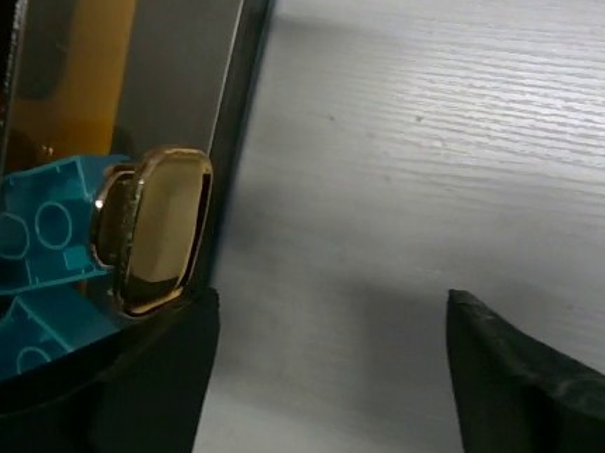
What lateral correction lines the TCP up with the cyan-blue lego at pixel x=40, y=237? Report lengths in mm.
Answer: 74 mm left
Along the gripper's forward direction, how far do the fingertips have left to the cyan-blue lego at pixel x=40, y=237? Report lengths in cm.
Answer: 0.7 cm
